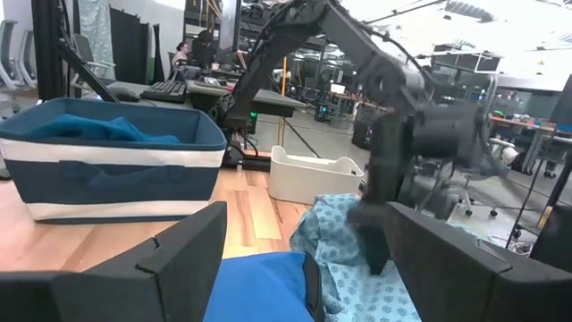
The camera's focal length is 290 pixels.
larger camera distance the surface at <309, 56> or the cloth located at <330, 227>: the surface at <309, 56>
the white bin located at <307, 177>/the surface at <211, 269> closer to camera: the surface at <211, 269>
farther from viewpoint the surface at <399, 133> vs the surface at <562, 49>: the surface at <562, 49>
